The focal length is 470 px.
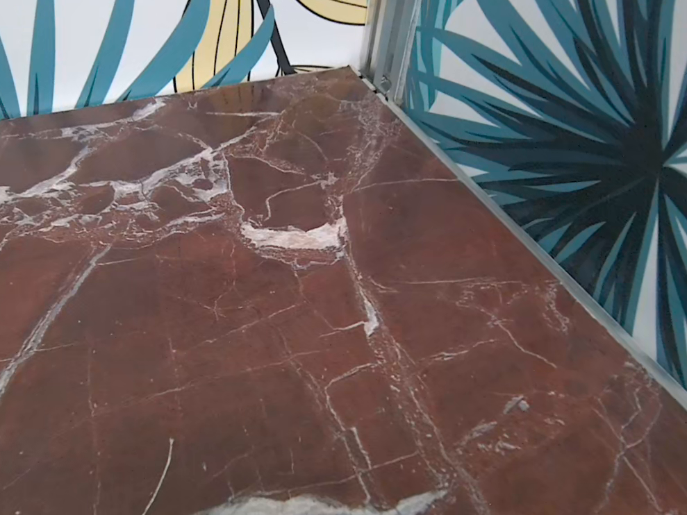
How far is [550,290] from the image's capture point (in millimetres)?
284

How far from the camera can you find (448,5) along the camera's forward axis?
424 millimetres

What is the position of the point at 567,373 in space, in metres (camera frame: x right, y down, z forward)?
(0.104, 0.053, 0.248)

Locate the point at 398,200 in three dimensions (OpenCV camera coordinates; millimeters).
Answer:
(32, -35, 324)

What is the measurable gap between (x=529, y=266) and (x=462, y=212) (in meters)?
0.052

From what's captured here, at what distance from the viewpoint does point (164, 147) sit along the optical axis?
1.093 feet

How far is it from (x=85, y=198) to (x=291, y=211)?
13.6 centimetres

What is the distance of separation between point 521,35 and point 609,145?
0.320 feet

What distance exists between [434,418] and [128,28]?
371mm

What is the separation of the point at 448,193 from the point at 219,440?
0.217m

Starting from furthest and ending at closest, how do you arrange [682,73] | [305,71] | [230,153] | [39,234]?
[305,71] > [230,153] > [682,73] > [39,234]

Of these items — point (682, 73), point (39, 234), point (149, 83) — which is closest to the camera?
point (39, 234)

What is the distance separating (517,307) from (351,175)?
0.133 m

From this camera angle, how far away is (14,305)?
0.722 ft

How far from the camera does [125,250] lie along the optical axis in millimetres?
259

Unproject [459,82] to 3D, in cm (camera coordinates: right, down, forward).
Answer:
(9.2, -13.6, 42.9)

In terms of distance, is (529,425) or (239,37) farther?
(239,37)

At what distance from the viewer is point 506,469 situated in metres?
0.208

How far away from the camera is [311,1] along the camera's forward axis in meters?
0.443

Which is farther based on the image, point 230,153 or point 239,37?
point 239,37

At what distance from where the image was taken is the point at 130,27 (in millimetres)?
380

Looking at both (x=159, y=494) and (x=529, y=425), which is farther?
(x=529, y=425)

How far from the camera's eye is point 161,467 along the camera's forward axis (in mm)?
180
